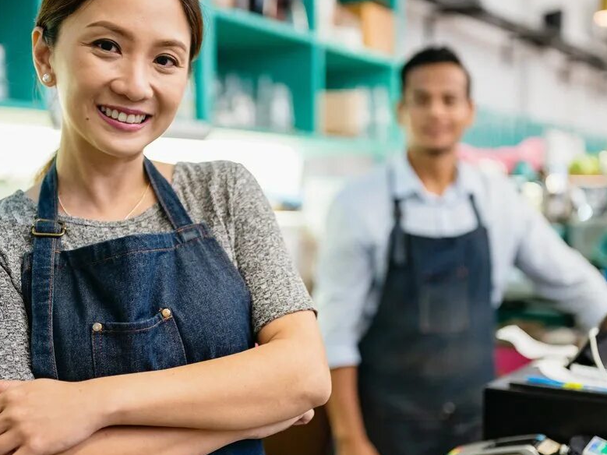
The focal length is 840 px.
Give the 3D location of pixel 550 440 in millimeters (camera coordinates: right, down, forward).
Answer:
(413, 356, 1418)

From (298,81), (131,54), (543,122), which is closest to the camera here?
(131,54)

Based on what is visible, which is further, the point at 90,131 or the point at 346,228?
the point at 346,228

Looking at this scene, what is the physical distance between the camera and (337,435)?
226 centimetres

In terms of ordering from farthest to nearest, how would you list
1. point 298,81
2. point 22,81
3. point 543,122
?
1. point 543,122
2. point 298,81
3. point 22,81

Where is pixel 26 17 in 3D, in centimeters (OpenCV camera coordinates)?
(-75, -57, 227)

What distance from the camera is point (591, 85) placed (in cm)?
1043

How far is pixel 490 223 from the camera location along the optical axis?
248 cm

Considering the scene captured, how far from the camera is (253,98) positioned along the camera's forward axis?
340cm

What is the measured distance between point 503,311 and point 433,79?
1.51 m

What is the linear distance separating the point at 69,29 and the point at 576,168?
202 inches

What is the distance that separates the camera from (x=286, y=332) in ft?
4.05

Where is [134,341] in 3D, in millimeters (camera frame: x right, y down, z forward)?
(-237, 160, 1174)

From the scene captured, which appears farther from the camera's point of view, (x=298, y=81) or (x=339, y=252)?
(x=298, y=81)

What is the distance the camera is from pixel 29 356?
3.74 ft

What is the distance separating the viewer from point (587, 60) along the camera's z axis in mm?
8857

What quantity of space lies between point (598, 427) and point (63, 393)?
864mm

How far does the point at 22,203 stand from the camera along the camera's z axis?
1229 mm

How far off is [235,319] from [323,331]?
3.36 feet

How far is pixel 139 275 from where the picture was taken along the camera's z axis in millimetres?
1207

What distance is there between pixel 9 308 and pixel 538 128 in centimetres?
747

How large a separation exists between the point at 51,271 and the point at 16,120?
1380 millimetres
